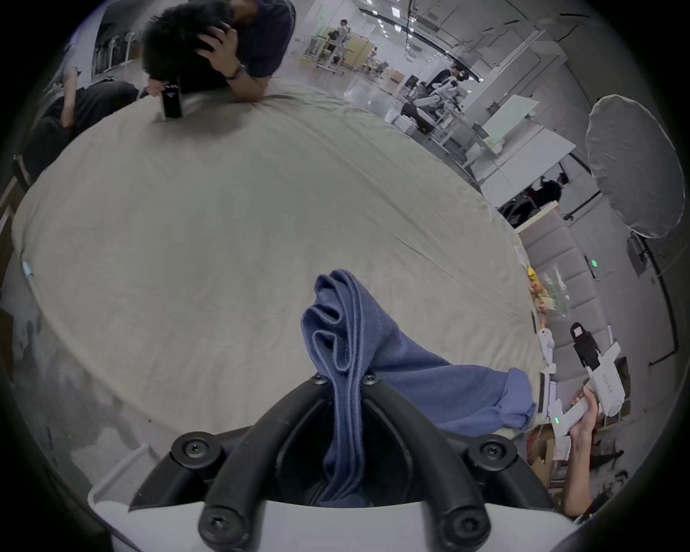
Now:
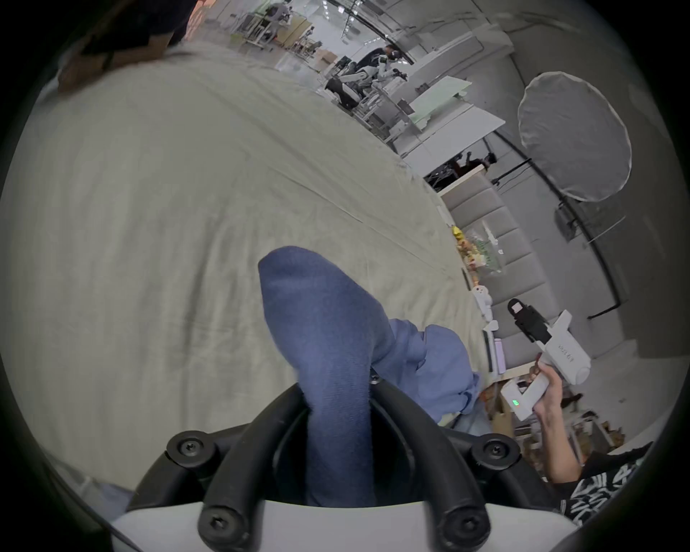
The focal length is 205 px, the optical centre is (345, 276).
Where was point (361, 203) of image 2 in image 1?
[453, 258]
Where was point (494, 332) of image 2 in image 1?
[551, 375]
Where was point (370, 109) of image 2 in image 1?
[446, 132]
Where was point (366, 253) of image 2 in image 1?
[456, 305]
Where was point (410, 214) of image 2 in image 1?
[490, 261]
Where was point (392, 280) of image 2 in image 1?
[472, 326]
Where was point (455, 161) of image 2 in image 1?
[531, 187]
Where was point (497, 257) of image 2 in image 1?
[564, 302]
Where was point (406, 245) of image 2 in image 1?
[485, 294]
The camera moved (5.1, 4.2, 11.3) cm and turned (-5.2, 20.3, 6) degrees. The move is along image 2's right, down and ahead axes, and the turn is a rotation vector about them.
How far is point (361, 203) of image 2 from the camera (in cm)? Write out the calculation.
Same point in image 1: (453, 258)
Lens distortion: too large to triangulate
Depth ~ 39.4 cm
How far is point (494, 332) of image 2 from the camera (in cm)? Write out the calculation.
Same point in image 1: (551, 375)
Lens distortion: too large to triangulate
Depth ~ 77.3 cm
